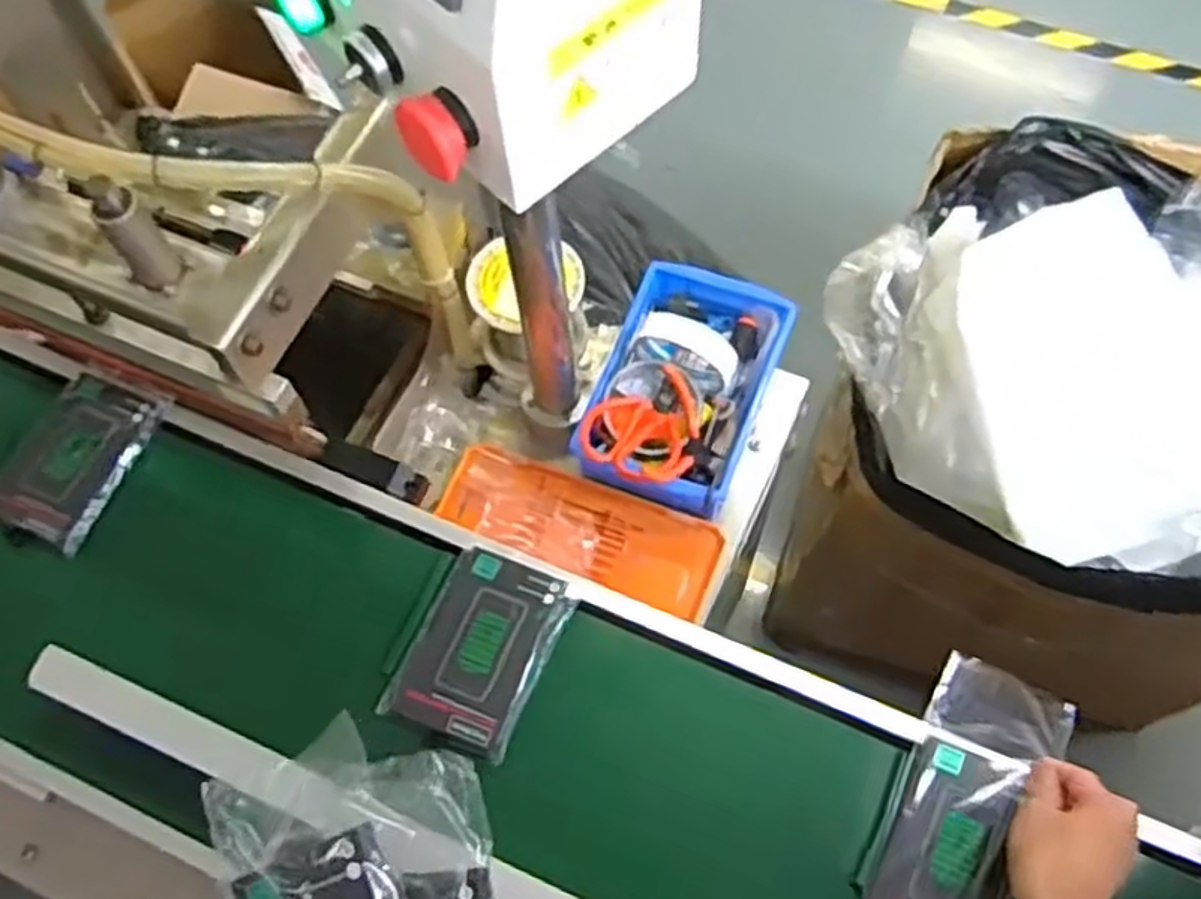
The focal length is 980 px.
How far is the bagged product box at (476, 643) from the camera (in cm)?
71.2
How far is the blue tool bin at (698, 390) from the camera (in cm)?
84.5
